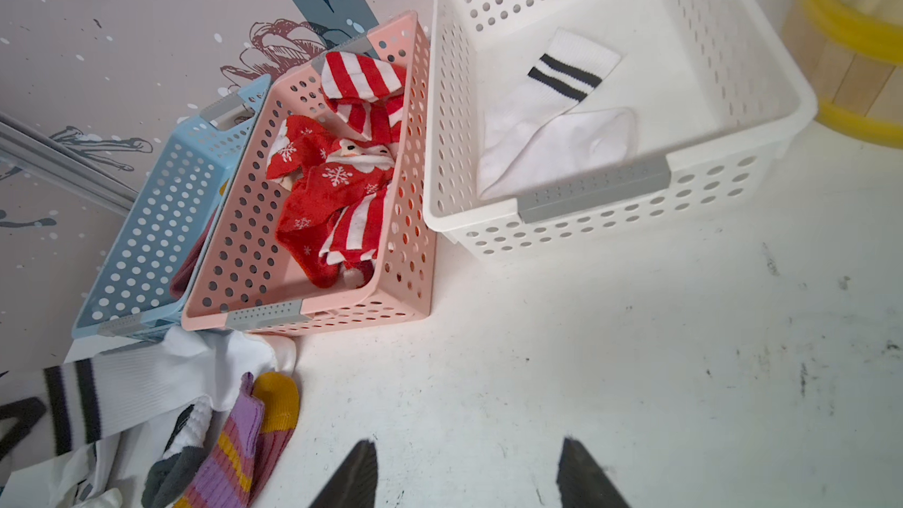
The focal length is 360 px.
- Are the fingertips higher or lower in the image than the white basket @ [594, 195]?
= lower
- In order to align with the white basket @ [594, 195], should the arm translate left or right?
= right
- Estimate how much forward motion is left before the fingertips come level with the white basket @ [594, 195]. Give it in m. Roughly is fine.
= 0.13
